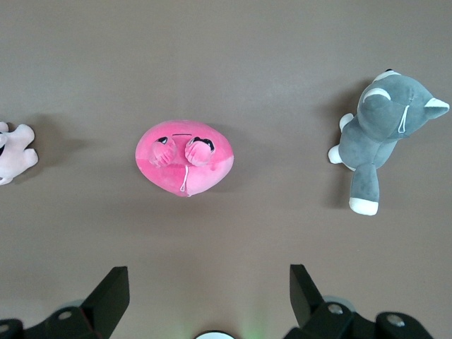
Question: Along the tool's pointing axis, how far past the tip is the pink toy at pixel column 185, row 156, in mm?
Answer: 295 millimeters

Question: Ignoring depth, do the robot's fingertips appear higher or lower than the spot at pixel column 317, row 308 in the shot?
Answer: higher

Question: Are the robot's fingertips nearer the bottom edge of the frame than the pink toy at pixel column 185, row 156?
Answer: yes

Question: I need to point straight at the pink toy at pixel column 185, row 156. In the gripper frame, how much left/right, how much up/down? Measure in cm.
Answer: left by 5.6 centimeters; up by 4.9 centimeters

